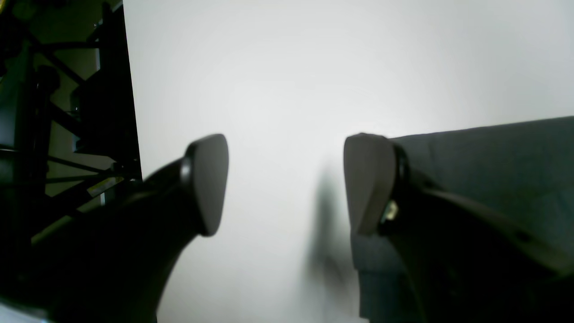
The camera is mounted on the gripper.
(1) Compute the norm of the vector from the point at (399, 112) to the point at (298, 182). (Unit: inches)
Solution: ~4.4 in
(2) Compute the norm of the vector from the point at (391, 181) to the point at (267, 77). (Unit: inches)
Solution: ~9.1 in
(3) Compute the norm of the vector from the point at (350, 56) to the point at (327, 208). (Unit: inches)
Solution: ~5.7 in
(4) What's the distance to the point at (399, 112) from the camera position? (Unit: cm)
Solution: ~20.5 cm
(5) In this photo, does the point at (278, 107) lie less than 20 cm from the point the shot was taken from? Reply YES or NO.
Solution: NO
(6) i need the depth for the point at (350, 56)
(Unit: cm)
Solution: ~22.9 cm
